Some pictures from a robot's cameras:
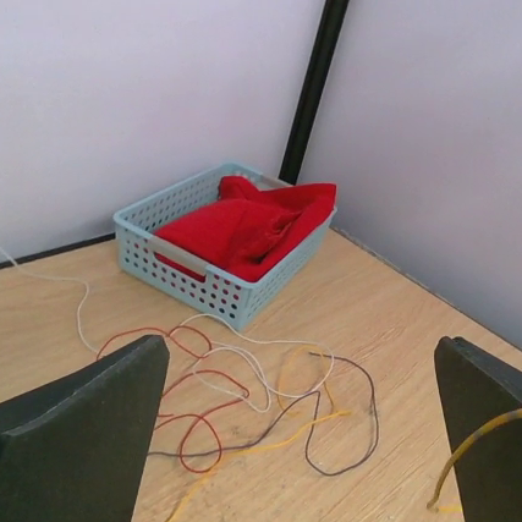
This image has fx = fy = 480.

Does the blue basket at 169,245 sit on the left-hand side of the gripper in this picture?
Yep.
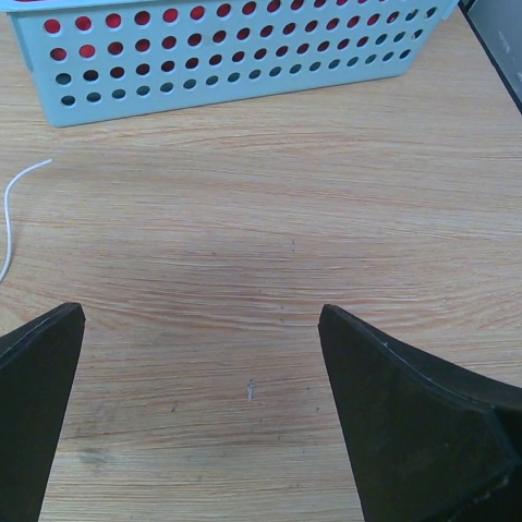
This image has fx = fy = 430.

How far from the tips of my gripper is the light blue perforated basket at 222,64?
17.9 cm.
